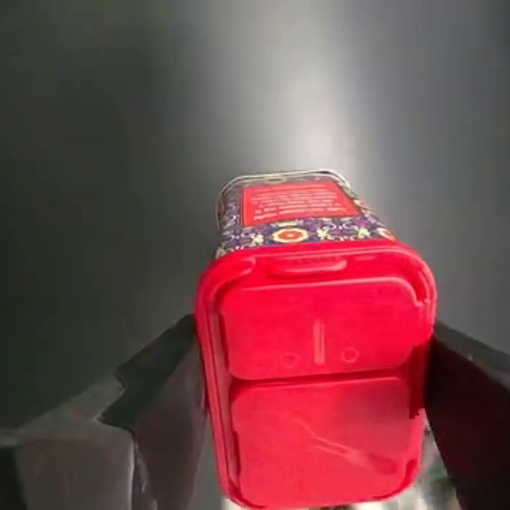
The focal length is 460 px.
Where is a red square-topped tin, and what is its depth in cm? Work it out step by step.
Pixel: (318, 292)
Opposite edges: (202, 349), (432, 328)
Span in pixels = sqrt((432 - 202)^2 + (349 - 328)^2) = 231 px
Real span ≈ 4.3 cm
Distance from the camera = focal length * real span / span in pixels = 460 * 4.3 / 231 = 8.6 cm
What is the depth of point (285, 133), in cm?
32.3
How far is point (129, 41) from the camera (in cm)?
30.7
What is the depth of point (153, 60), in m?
0.31
